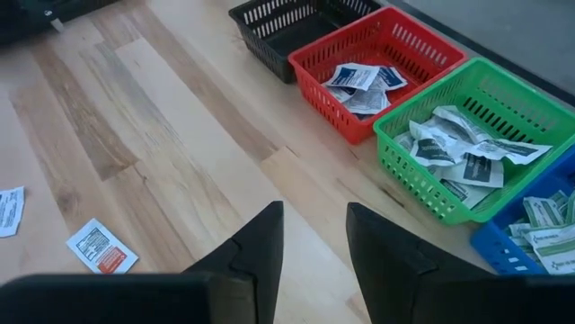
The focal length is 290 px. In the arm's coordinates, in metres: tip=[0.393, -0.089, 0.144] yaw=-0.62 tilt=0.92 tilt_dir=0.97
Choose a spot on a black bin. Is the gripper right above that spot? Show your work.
Black bin: at (287, 18)
Spot straight below the gripper: (306, 284)
Offset right in the image ~ -0.015 m
Offset up in the image ~ 0.336 m
Image right, in the arm's axes = (cos(yaw), sin(yaw)) = (cos(-0.62), sin(-0.62)) = (0.814, -0.581)
Image up, in the arm's axes = (-sin(yaw), cos(yaw)) = (0.581, 0.814)
Move = offset right * image right + offset up * image up = -0.015 * (0.814, -0.581) + 0.336 * (0.581, 0.814) = (0.183, 0.282) m
New position = tip + move = (0.393, -0.089) + (0.183, 0.282) = (0.576, 0.193) m
Distance to move = sqrt(0.183**2 + 0.282**2) = 0.336 m
Lined up (within 0.02 m)? 0.336 >= 0.02, so no
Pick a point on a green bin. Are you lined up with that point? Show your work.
Green bin: at (458, 135)
Spot straight below the gripper: (306, 284)
Offset right in the image ~ 0.157 m
Offset up in the image ~ 0.135 m
Image right, in the arm's axes = (cos(yaw), sin(yaw)) = (cos(-0.62), sin(-0.62)) = (0.814, -0.581)
Image up, in the arm's axes = (-sin(yaw), cos(yaw)) = (0.581, 0.814)
Move = offset right * image right + offset up * image up = 0.157 * (0.814, -0.581) + 0.135 * (0.581, 0.814) = (0.206, 0.019) m
New position = tip + move = (0.393, -0.089) + (0.206, 0.019) = (0.599, -0.070) m
Distance to move = sqrt(0.206**2 + 0.019**2) = 0.207 m
Lined up (within 0.02 m)? 0.207 >= 0.02, so no
